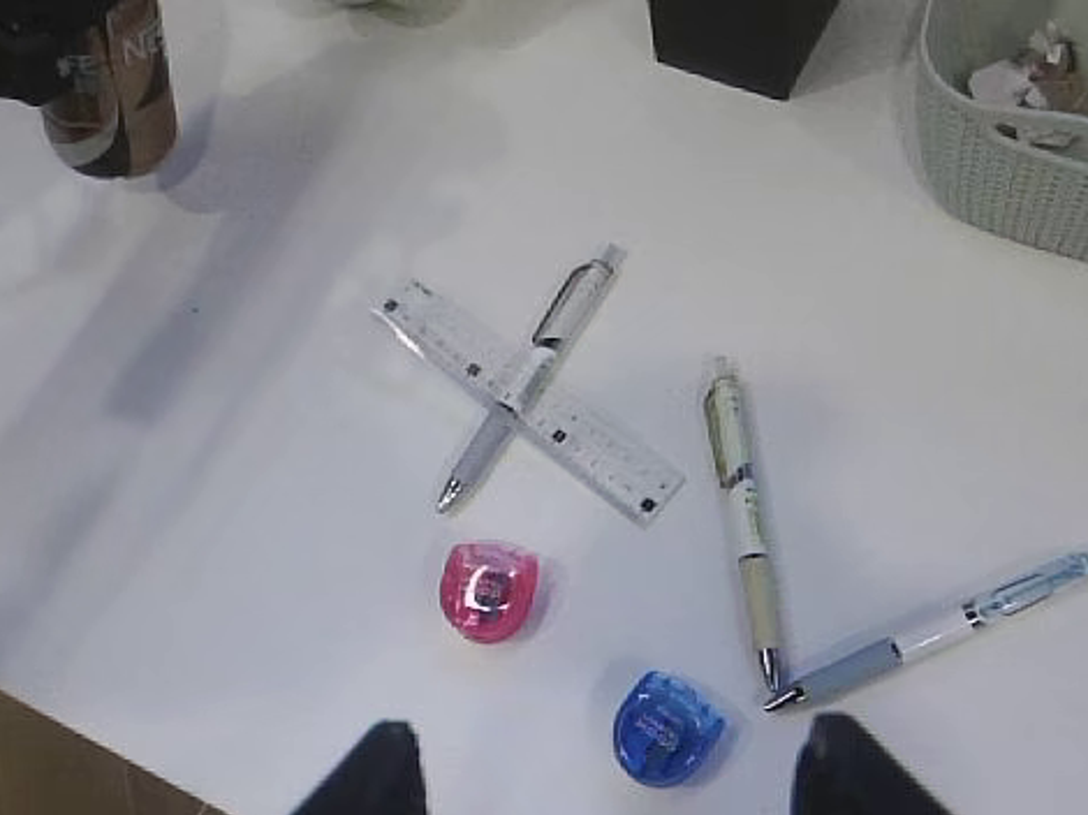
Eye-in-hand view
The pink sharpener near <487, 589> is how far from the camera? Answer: approx. 0.46m
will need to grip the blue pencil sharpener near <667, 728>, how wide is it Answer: approx. 0.04m
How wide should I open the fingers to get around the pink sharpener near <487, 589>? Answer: approx. 0.04m
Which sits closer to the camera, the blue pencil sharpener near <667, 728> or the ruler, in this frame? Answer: the blue pencil sharpener
